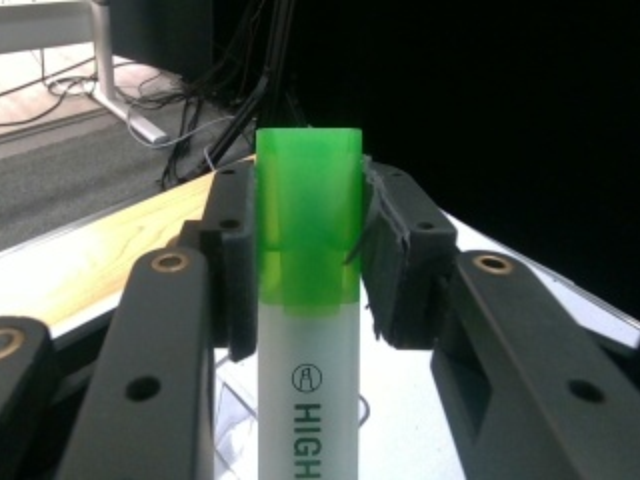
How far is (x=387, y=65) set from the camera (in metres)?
1.178

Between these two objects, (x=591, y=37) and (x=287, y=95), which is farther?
(x=287, y=95)

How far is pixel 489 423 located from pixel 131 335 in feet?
0.178

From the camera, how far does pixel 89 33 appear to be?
1.474 m

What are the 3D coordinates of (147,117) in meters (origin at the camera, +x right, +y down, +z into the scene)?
(-0.697, -0.497, 1.688)

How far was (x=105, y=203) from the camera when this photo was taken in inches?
50.90

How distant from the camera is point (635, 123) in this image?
904mm

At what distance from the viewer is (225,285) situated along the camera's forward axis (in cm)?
8.1

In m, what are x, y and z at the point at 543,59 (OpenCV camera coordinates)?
(0.465, -0.380, 0.954)

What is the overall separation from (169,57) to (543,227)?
1.432m

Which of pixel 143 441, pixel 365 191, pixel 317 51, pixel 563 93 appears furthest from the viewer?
pixel 317 51

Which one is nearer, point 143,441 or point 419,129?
point 143,441

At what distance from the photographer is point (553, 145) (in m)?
1.003

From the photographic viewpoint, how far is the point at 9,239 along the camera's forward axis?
109.9 centimetres

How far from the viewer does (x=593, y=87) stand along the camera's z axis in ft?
3.022

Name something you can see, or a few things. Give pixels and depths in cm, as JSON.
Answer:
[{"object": "green-capped highlighter", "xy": [309, 301], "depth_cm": 10.3}]

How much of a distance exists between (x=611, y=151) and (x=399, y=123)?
1.599 feet

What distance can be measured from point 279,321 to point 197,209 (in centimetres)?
35.6
